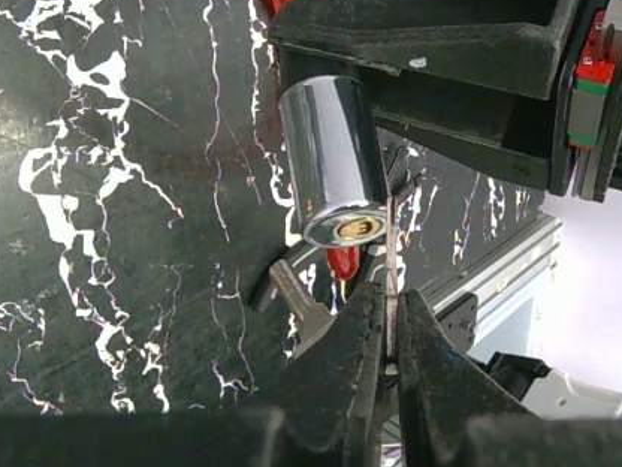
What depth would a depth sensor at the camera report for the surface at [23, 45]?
Around 28.3cm.
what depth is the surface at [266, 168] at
Around 40.2cm.
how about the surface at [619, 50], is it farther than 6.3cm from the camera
Yes.
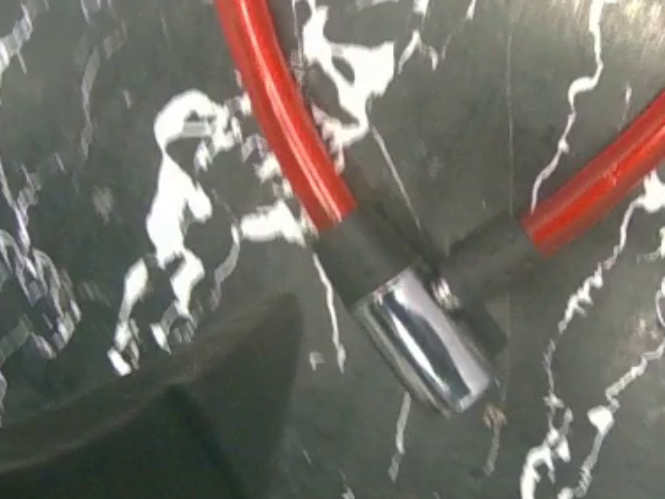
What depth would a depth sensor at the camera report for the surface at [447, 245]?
Around 22.1cm.
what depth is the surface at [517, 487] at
Around 23.3cm.
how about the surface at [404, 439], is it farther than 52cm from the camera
No.
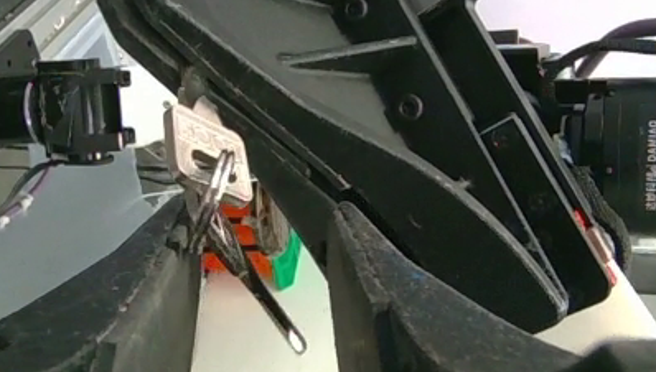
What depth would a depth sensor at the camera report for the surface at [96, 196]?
Around 82.3cm.
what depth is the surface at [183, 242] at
Around 11.6cm.
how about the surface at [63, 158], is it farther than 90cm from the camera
No.
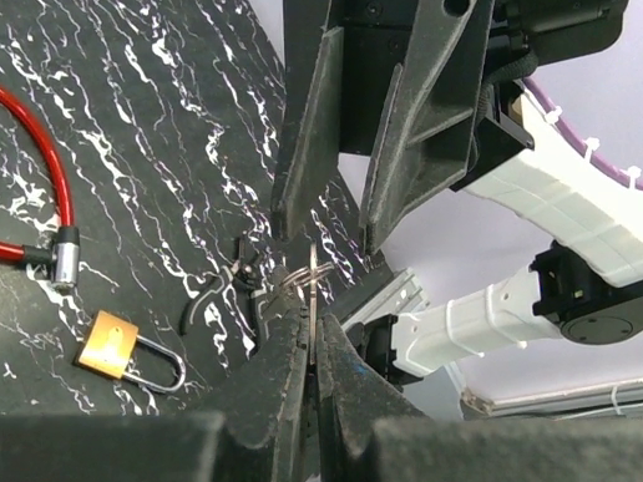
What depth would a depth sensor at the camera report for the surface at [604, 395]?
Around 81.2cm.
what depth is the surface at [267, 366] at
Around 10.0cm.
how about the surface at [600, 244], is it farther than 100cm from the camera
No.
